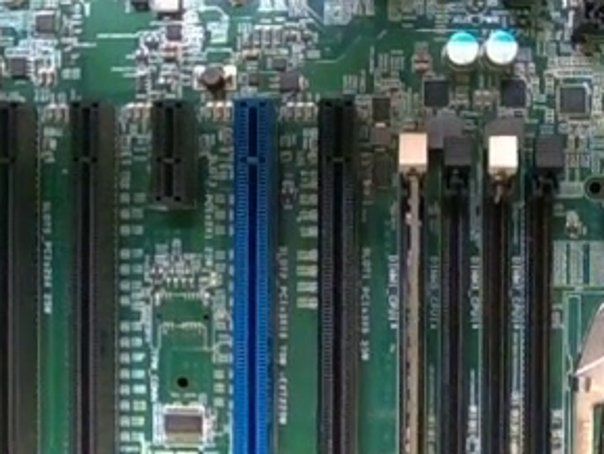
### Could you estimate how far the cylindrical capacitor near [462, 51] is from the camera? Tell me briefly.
In this image, the depth of the cylindrical capacitor near [462, 51] is roughly 196 millimetres.

